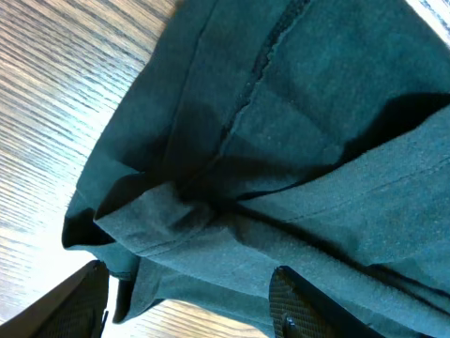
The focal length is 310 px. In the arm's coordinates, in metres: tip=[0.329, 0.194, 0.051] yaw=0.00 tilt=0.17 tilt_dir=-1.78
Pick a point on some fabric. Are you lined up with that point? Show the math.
Fabric: at (291, 153)
Going straight down, the gripper lands at: (193, 177)
Error right in the image ≈ 0.040 m
Error up in the image ≈ 0.014 m
Image right, in the arm's axes = (cos(yaw), sin(yaw)) = (cos(0.00), sin(0.00)) = (1.000, 0.000)
Image up, in the arm's axes = (-sin(yaw), cos(yaw)) = (0.000, 1.000)
Move = error right × image right + error up × image up = 0.040 × (1.000, 0.000) + 0.014 × (0.000, 1.000) = (0.040, 0.014) m
Target = tip + move = (0.329, 0.194) + (0.040, 0.014) = (0.369, 0.208) m
Distance to move = √(0.040² + 0.014²) = 0.042 m
Lined up (within 0.02 m)? 0.042 ≥ 0.02, so no
